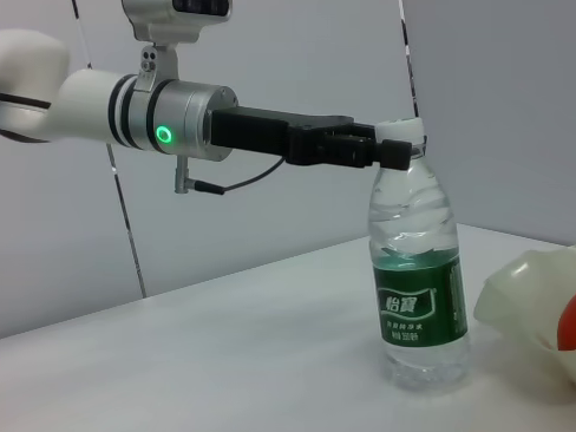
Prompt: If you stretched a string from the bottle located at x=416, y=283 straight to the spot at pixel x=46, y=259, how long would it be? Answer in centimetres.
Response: 52 cm.

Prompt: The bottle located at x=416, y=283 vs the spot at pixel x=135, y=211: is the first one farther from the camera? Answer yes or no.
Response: No.

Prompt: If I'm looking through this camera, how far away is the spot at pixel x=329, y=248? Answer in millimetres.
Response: 934 mm.

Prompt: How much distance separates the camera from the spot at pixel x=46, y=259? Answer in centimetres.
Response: 84 cm.

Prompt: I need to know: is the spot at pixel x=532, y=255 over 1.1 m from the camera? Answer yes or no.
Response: No.

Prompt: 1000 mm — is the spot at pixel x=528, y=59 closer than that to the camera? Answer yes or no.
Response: Yes.

